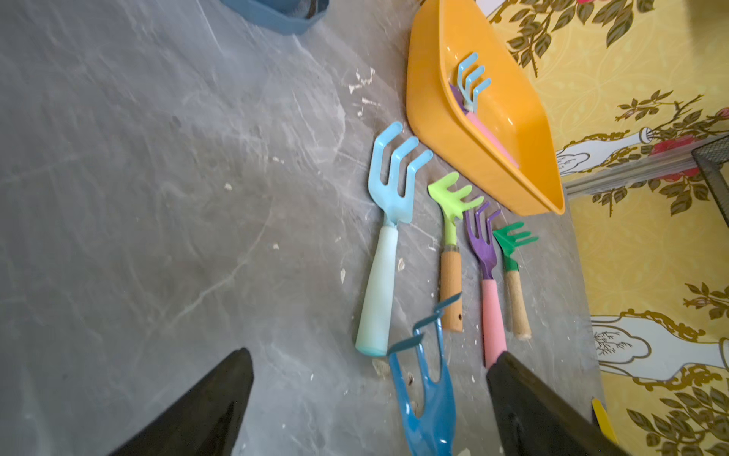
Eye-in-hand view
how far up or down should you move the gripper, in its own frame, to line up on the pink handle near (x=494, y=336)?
17 cm down
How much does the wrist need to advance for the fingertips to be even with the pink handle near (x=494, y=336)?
15 cm
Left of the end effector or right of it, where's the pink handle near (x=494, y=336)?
Right
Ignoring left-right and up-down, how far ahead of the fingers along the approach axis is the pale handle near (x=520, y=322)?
19 cm
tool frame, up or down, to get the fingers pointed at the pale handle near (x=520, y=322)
Down
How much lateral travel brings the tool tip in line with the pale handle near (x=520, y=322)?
21 cm right
